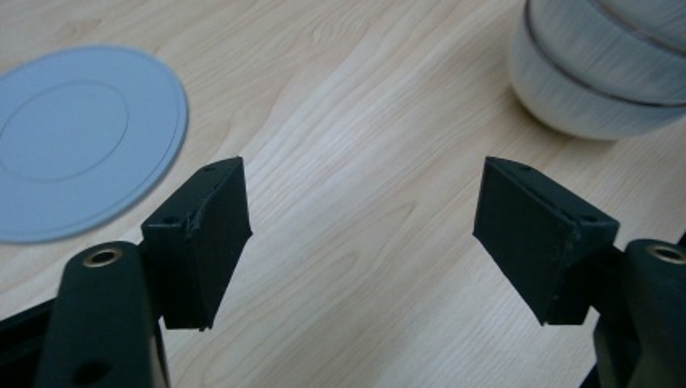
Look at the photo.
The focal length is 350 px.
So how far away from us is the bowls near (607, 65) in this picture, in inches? about 6.6 in
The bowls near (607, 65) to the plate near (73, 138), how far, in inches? about 12.4 in
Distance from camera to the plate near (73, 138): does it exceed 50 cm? nope
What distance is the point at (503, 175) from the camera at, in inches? about 3.8 in
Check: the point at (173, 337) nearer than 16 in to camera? yep
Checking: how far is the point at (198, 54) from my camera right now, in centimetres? about 27.2 cm
